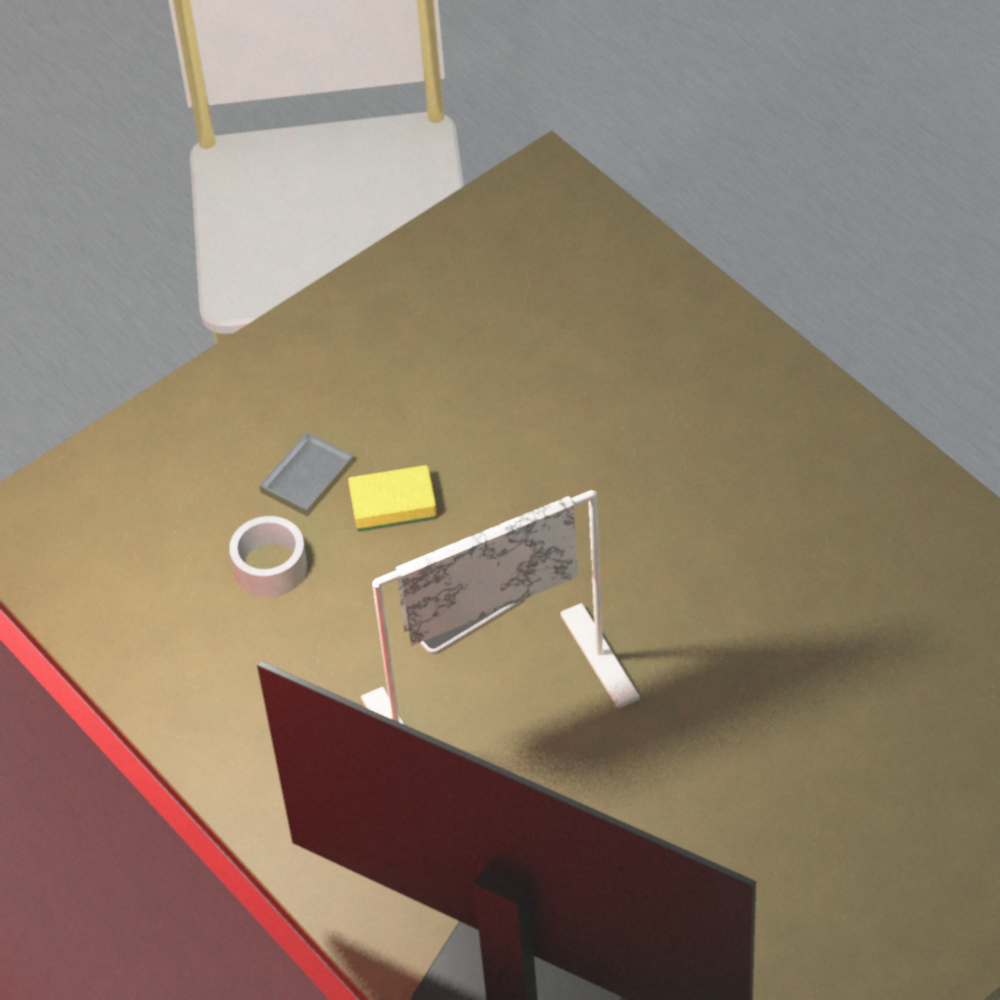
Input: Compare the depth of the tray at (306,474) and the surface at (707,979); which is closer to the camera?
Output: That's the surface at (707,979).
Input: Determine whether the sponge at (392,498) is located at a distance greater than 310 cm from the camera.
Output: Yes.
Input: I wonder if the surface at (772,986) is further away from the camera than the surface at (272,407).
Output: No.
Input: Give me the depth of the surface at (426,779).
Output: Roughly 331 cm.
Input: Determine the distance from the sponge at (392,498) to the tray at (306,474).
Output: Best guess: 14 cm.
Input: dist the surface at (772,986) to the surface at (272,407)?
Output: It comes to 109 cm.
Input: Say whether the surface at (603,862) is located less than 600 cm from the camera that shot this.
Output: Yes.
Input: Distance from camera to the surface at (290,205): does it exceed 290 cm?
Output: Yes.
